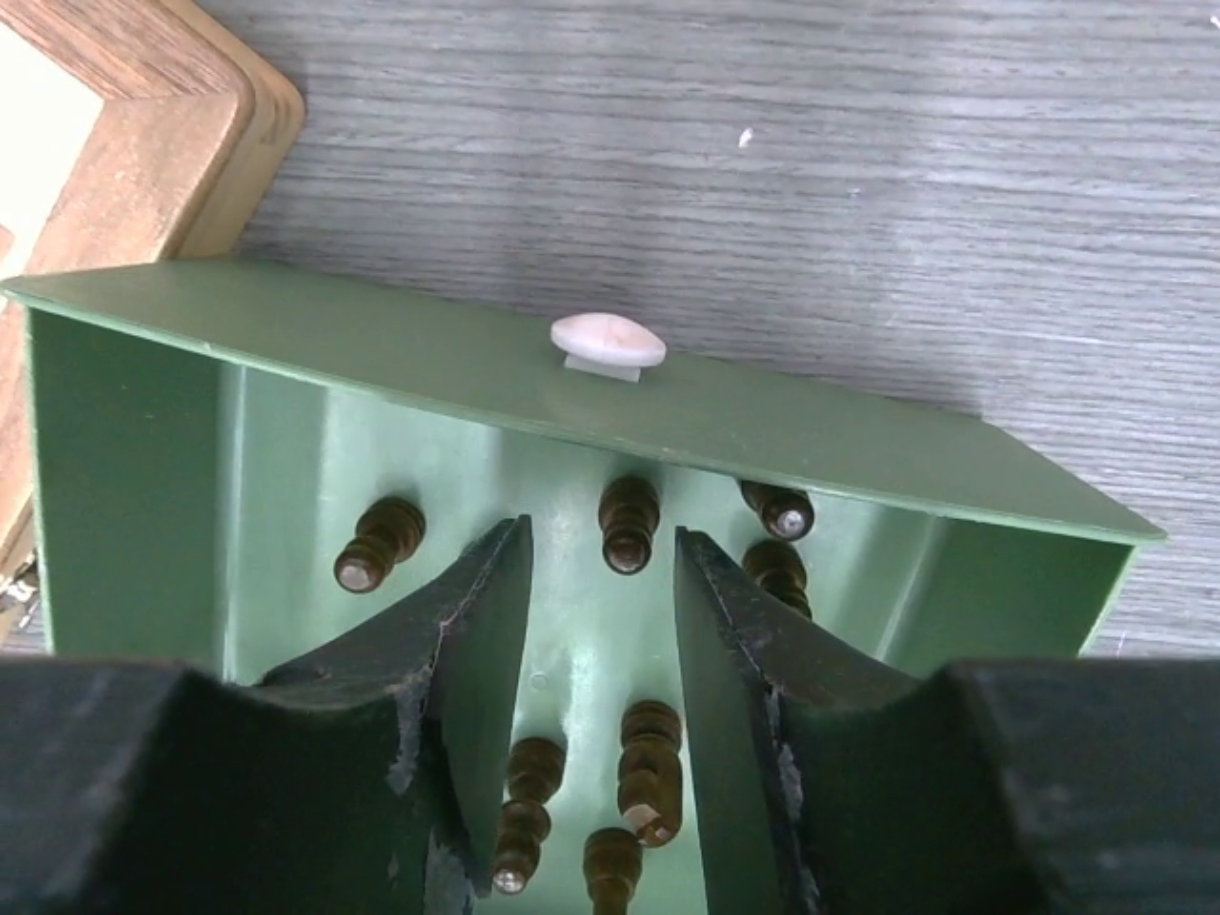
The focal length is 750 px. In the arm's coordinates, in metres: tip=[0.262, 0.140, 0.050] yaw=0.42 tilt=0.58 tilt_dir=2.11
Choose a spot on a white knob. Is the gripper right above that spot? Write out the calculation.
White knob: at (603, 344)
Where the gripper would land: (607, 509)
Error right in the picture ≈ 0.002 m
Error up in the picture ≈ 0.041 m
Picture right, in the arm's axes = (cos(yaw), sin(yaw)) = (cos(0.42), sin(0.42)) = (0.913, 0.408)
Picture up, in the arm's axes = (-sin(yaw), cos(yaw)) = (-0.408, 0.913)
Move = error right × picture right + error up × picture up = 0.002 × (0.913, 0.408) + 0.041 × (-0.408, 0.913) = (-0.015, 0.038) m
New position = tip + move = (0.262, 0.140) + (-0.015, 0.038) = (0.247, 0.178) m
Distance to move = √((-0.015)² + 0.038²) = 0.041 m
Lined up (within 0.02 m)? 0.041 ≥ 0.02, so no
